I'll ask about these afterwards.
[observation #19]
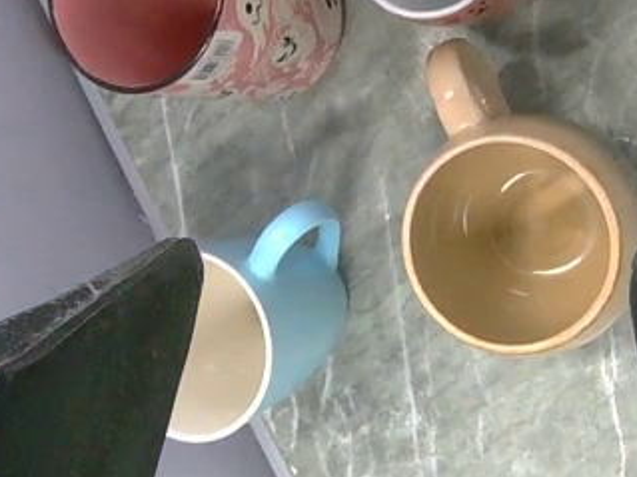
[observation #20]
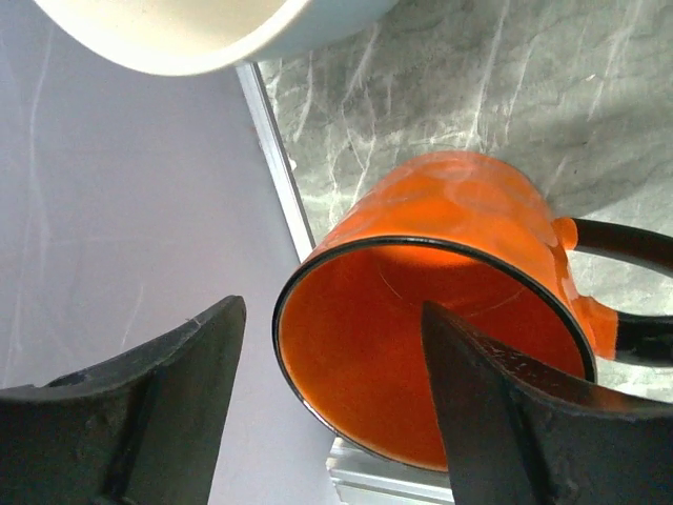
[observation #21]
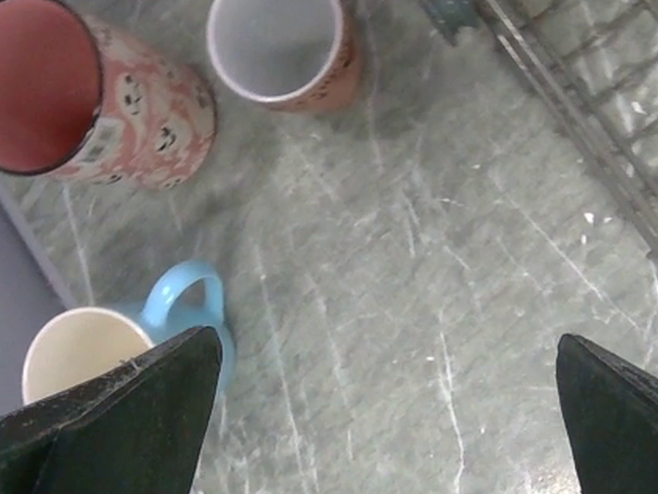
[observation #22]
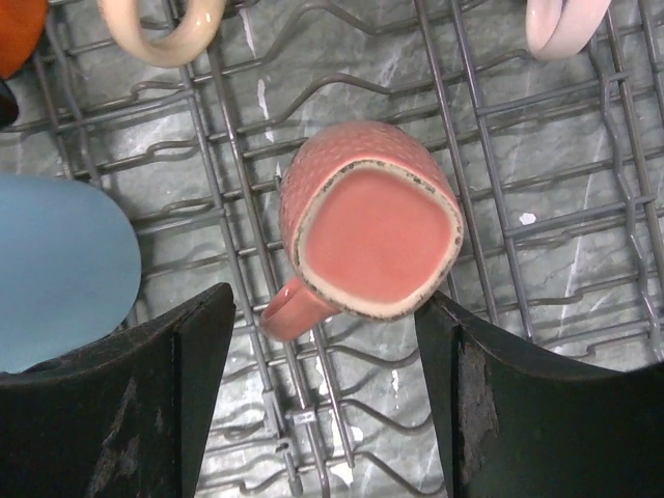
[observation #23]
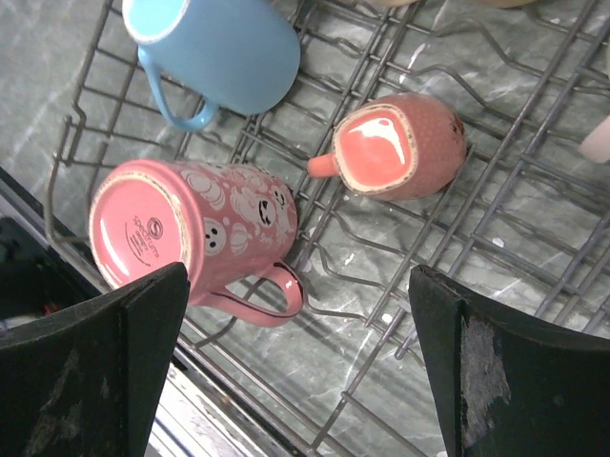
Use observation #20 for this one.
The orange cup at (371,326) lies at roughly 17.1 centimeters from the camera.
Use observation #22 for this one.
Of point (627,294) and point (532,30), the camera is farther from point (627,294).
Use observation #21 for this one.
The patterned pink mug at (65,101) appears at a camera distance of 37.9 centimeters.
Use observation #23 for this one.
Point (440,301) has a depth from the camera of 11.4 centimeters.
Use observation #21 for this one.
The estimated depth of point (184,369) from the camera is 12.9 centimeters.
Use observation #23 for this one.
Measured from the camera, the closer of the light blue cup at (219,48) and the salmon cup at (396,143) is the salmon cup.
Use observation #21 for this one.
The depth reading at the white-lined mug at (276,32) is 34.7 centimeters.
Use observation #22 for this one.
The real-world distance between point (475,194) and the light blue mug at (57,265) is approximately 18.2 centimeters.
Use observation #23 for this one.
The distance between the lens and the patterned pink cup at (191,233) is 19.1 centimeters.
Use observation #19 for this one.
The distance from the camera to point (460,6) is 29.0 centimeters.
